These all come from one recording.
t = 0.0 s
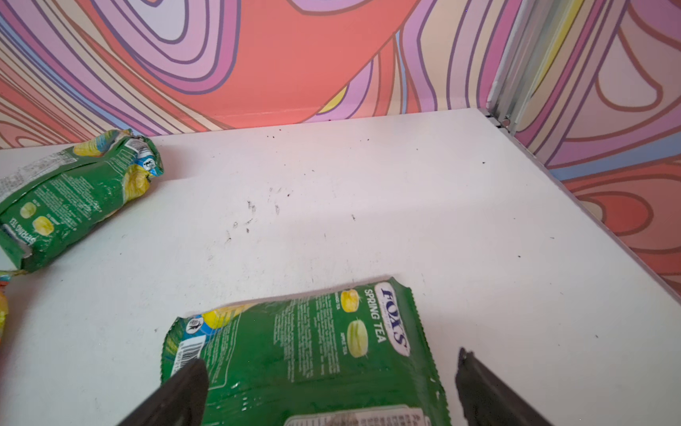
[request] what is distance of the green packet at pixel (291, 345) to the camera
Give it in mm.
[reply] 141
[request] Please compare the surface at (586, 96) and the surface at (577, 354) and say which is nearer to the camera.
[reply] surface at (577, 354)
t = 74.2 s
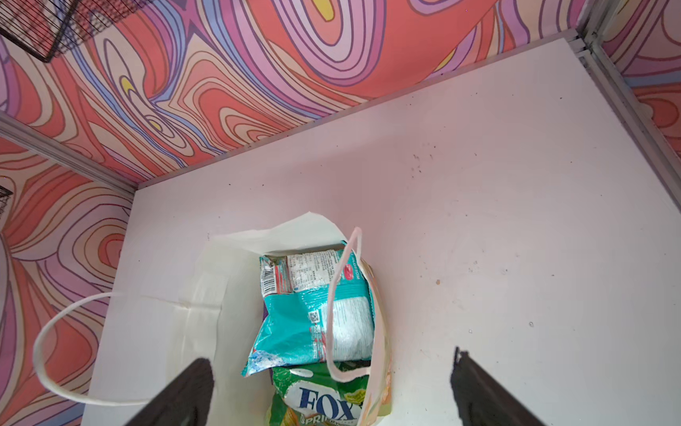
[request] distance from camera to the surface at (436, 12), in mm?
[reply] 509
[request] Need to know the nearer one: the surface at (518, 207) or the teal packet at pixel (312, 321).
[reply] teal packet at pixel (312, 321)
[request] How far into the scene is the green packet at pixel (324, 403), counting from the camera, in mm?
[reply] 251
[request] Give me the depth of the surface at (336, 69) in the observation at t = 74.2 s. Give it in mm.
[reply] 584
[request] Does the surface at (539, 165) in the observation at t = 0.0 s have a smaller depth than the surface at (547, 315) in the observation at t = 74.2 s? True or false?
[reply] True.
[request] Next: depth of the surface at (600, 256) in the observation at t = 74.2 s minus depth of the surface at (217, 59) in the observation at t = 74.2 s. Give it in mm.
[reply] -153
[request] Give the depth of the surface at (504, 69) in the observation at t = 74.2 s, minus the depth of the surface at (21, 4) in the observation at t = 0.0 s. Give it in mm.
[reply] 249
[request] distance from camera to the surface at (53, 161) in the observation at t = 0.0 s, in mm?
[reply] 259
